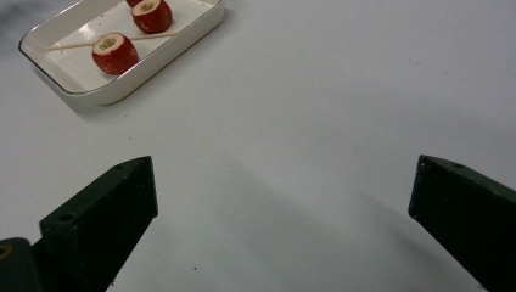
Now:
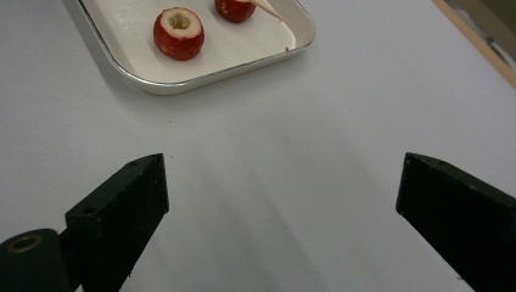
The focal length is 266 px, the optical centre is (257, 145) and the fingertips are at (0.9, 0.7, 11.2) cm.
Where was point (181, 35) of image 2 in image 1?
[109, 50]
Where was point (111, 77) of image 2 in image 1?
[75, 105]
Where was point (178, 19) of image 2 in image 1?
[107, 42]
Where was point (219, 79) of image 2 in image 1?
[159, 68]
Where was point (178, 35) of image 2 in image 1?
[107, 52]
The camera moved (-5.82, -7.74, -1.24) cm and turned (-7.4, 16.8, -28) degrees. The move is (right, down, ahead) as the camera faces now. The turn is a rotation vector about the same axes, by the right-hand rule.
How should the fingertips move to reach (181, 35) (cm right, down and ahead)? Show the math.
Same point in image 1: (109, 50)
Lens distortion: small
Corrected for the turn = (109, 50) rotated by (7.4, -16.8, 28) degrees = (67, -118)
Parallax in y = -118 - 35 = -153 px
Pixels from centre = -118 - 145 = -263 px
Depth = (focal length · move down - pixels from centre · move ahead) / parallax = (266 · (-7.74) - (-263) · (-1.24)) / (-153) = (-2058.84 - 326.12) / (-153) = -2384.96 / (-153) = 15.6 cm
Right of the camera = (x - centre x) · depth / focal length = (181 - 257) · 15.6 / 266 = -4.5 cm
Down from the camera = (y - centre y) · depth / focal length = (35 - 145) · 15.6 / 266 = -6.5 cm
Offset = (right, down, depth) - fingertips = (-4.5, -6.5, 15.6) - (0.9, 0.7, 11.2) = (-5.4, -7.2, 4.4) cm
Between the fingers? no
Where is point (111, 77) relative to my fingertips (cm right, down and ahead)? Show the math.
Same point in image 1: (75, 105)
Lens distortion: small
Corrected for the turn = (75, 105) rotated by (7.4, -16.8, 28) degrees = (-16, -83)
Parallax in y = -83 - 77 = -160 px
Pixels from centre = -83 - 145 = -228 px
Depth = (focal length · move down - pixels from centre · move ahead) / parallax = (266 · (-7.74) - (-228) · (-1.24)) / (-160) = (-2058.84 - 282.72) / (-160) = -2341.56 / (-160) = 14.6 cm
Right of the camera = (x - centre x) · depth / focal length = (111 - 257) · 14.6 / 266 = -8.0 cm
Down from the camera = (y - centre y) · depth / focal length = (77 - 145) · 14.6 / 266 = -3.7 cm
Offset = (right, down, depth) - fingertips = (-8.0, -3.7, 14.6) - (0.9, 0.7, 11.2) = (-8.9, -4.4, 3.4) cm
Between the fingers? no
